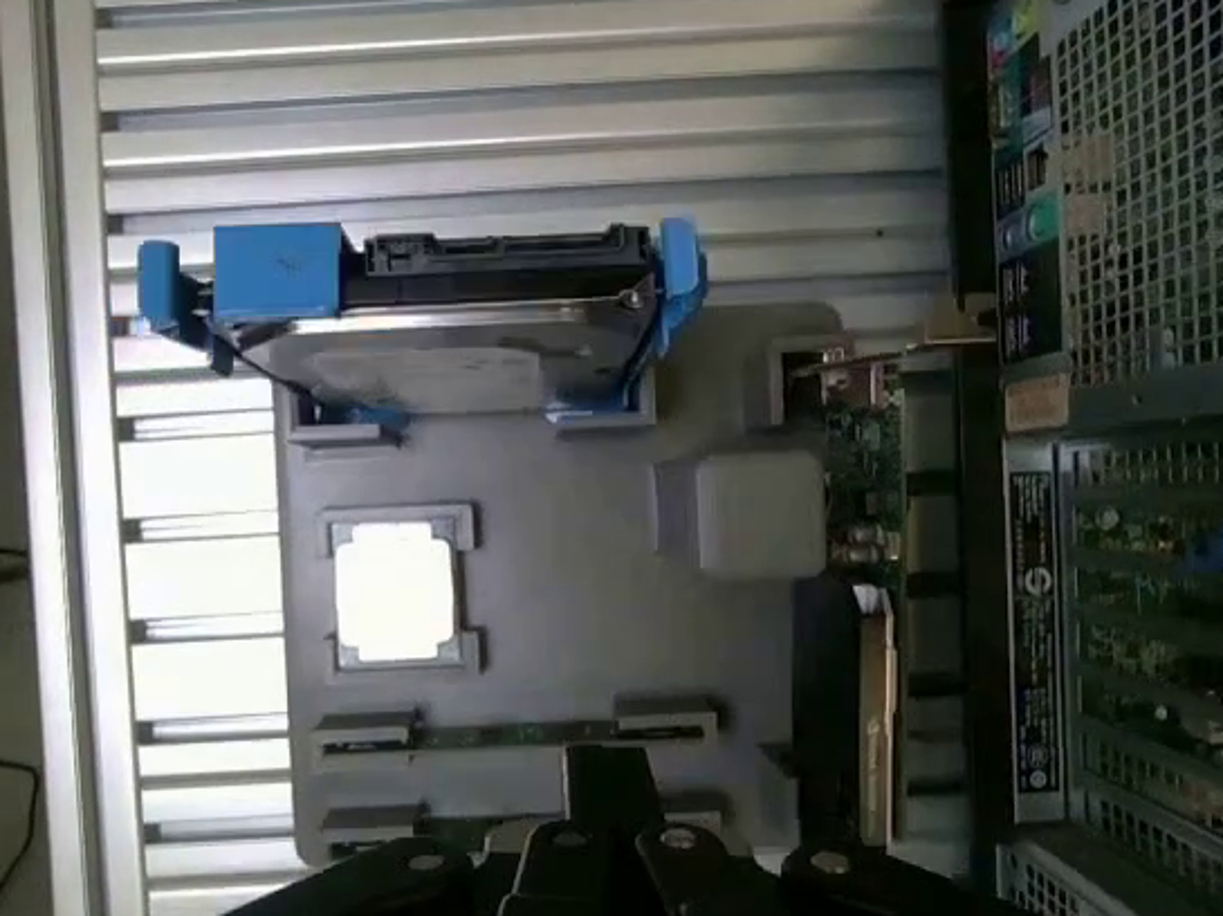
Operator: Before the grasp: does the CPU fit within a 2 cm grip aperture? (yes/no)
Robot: No
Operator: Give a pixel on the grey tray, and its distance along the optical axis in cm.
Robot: (719, 699), 33 cm
